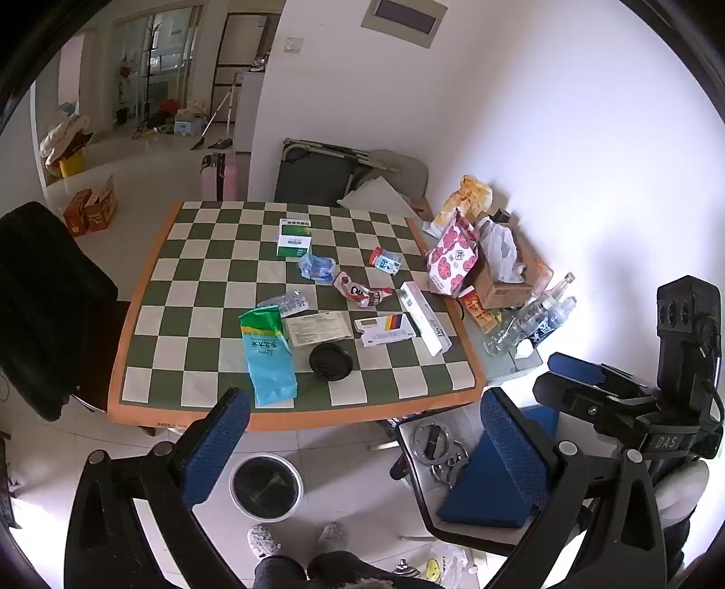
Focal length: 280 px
So how far away from us is point (310, 334) in this picture? A rough figure will do. Don't use digits.
Answer: Fifty-eight centimetres.
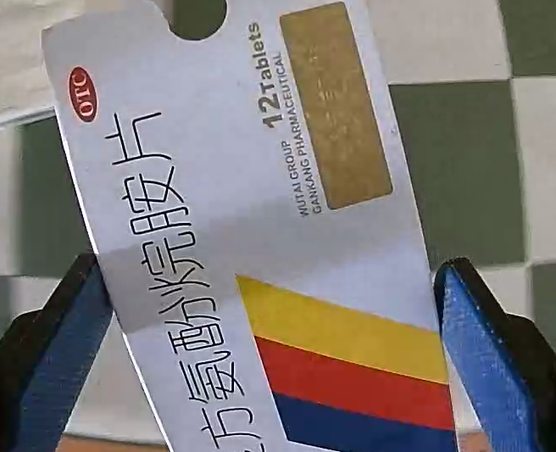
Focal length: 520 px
So how far away from us is point (25, 165) in this picture? A rough figure will do. Don't use digits.
Answer: Twenty-three centimetres.
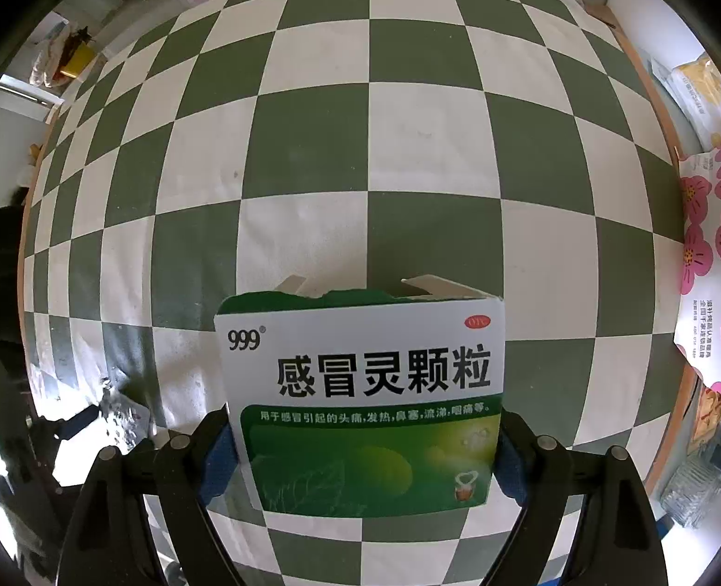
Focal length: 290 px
So how far away from us is point (199, 319) in this picture? A rough figure will do. Don't use digits.
Answer: Fourteen centimetres.
